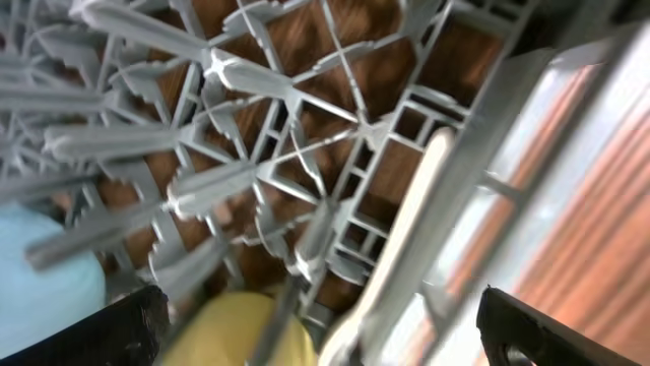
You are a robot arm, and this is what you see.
### Up or down in my own frame, to aim at the rack seen at (258, 75)?
up

### Approach-axis distance from fingertips to the spoon seen at (415, 197), please.
approximately 9.4cm

### Looking at this frame, should the TCP go left to align with the spoon seen at (415, 197)? True or false?
false

### how far do the fingers have to go forward to get to the rack seen at (258, 75)
approximately 6.3cm

